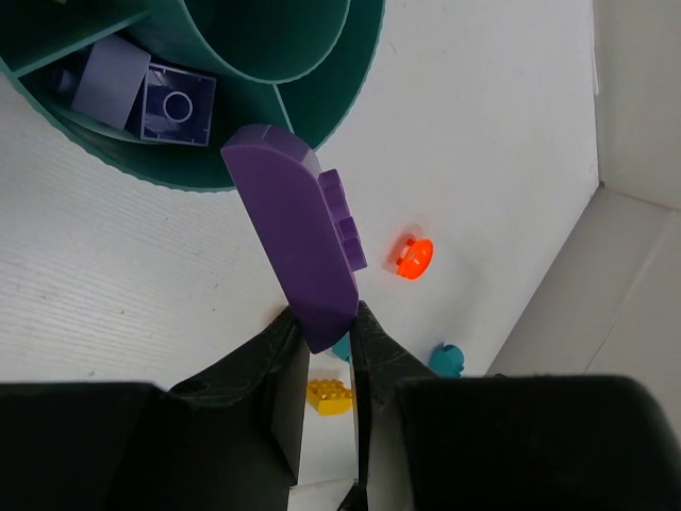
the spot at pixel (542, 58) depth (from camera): 0.49m
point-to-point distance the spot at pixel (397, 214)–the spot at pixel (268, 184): 0.32m
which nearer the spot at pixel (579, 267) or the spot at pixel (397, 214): The spot at pixel (397, 214)
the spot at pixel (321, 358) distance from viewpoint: 0.43m
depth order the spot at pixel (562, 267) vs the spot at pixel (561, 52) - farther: The spot at pixel (562, 267)
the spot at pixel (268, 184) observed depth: 0.10m
